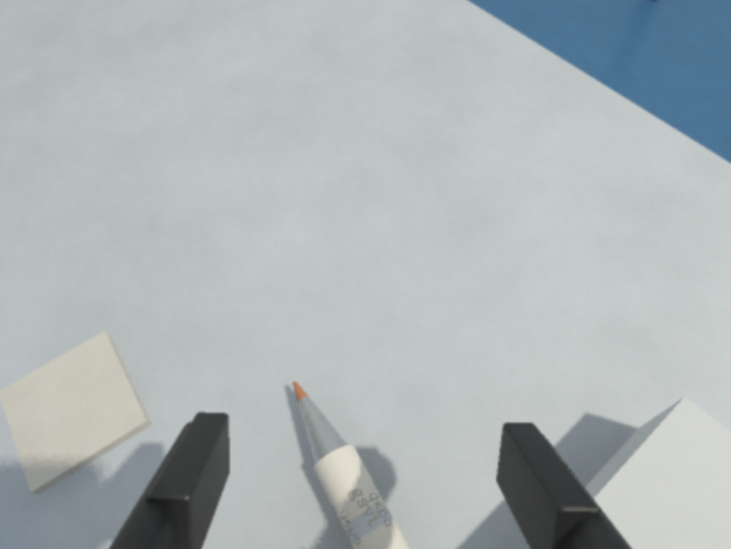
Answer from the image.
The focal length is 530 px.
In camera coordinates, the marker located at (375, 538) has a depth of 175 mm.
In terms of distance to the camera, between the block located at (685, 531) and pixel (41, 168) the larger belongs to pixel (41, 168).
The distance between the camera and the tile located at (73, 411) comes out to 216 mm.
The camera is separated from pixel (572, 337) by 228 mm.
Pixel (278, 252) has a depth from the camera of 260 mm.
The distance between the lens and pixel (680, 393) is 213 mm.
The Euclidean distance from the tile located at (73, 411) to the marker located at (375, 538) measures 138 mm.
